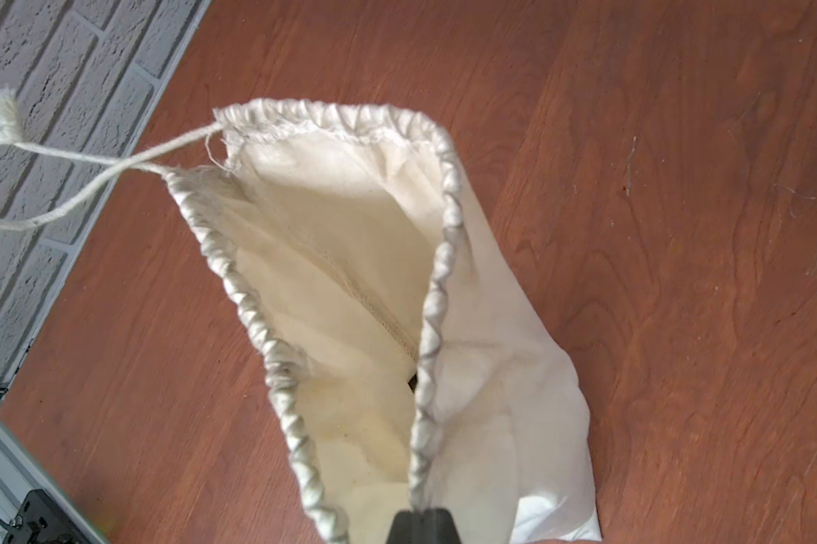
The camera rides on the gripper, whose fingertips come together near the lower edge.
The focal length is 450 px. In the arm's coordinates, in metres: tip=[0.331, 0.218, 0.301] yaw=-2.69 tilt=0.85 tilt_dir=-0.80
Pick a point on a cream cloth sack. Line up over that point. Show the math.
Cream cloth sack: pixel (338, 178)
Spot straight below the gripper: (442, 531)
Offset right in the picture ≈ -0.031 m
Offset up in the picture ≈ 0.088 m
Picture right, in the arm's axes = (cos(yaw), sin(yaw)) = (cos(-2.69), sin(-2.69)) = (-0.900, -0.436)
Picture up, in the arm's axes = (-sin(yaw), cos(yaw)) = (0.436, -0.900)
Move = offset right × picture right + offset up × picture up = -0.031 × (-0.900, -0.436) + 0.088 × (0.436, -0.900) = (0.066, -0.066) m
New position = tip + move = (0.331, 0.218) + (0.066, -0.066) = (0.397, 0.152) m
Distance to move = √(0.066² + (-0.066)²) = 0.093 m
Lined up to begin with (within 0.02 m)? 0.093 ≥ 0.02, so no
